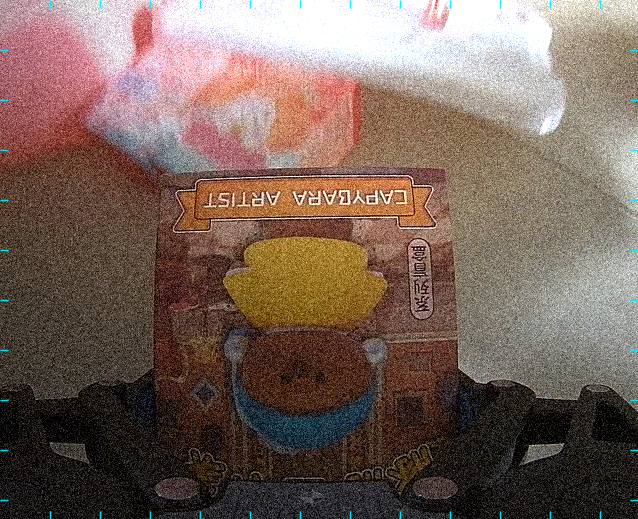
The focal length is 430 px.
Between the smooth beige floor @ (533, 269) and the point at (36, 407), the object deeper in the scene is the smooth beige floor @ (533, 269).
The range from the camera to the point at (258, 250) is 0.10 m.
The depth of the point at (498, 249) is 0.31 m.
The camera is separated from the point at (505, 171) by 0.32 m.
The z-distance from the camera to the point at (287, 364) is 0.10 m.
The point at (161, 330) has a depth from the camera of 0.10 m.
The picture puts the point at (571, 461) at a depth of 0.06 m.
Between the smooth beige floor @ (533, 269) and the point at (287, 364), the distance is 0.27 m.
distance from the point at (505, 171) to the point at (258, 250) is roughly 0.28 m
